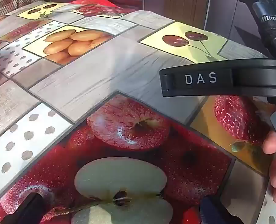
### Let me know the depth of the point at [69, 34]. Answer in a sentence.
In camera coordinates, the point at [69, 34] has a depth of 0.284m.

### Let me know the depth of the point at [268, 186]. Answer in a sentence.
In camera coordinates, the point at [268, 186] has a depth of 0.117m.

### Let me know the depth of the point at [112, 16]. Answer in a sentence.
In camera coordinates, the point at [112, 16] has a depth of 0.335m.

### Let me know the depth of the point at [64, 198]. Answer in a sentence.
In camera coordinates, the point at [64, 198] has a depth of 0.103m.

